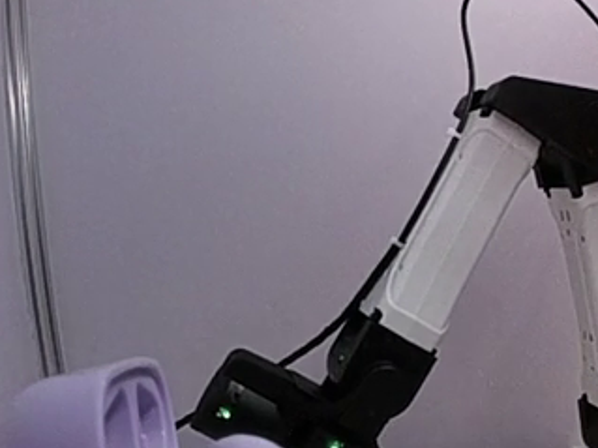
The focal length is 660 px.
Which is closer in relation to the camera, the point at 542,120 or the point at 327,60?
the point at 542,120

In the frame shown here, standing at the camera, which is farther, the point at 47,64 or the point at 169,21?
the point at 47,64

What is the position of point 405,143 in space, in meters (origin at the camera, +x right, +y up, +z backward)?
(0.129, 0.097, -0.788)

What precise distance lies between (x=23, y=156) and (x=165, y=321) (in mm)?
328

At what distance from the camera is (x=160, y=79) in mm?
873

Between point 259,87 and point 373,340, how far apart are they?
1.524 ft

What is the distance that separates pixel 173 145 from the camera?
0.87 metres

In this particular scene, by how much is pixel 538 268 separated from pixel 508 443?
8.72 inches

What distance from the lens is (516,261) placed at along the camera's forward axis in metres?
0.76

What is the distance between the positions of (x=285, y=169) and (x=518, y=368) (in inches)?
14.93

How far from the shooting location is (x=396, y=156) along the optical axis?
0.79m

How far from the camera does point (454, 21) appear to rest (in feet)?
2.50

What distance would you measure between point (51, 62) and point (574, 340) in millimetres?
813

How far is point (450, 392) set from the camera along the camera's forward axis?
0.79m

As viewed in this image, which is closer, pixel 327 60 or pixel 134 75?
pixel 327 60

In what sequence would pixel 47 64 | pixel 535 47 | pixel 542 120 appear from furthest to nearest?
pixel 47 64, pixel 535 47, pixel 542 120

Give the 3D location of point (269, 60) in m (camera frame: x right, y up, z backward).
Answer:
(-0.037, 0.208, -0.829)

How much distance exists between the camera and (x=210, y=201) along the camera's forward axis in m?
0.86

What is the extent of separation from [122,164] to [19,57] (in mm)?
246

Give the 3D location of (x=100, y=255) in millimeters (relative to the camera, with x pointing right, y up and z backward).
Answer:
(-284, -45, -918)

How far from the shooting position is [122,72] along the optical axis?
2.915ft

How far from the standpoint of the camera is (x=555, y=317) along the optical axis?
0.75 meters

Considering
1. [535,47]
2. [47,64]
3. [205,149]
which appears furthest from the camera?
[47,64]
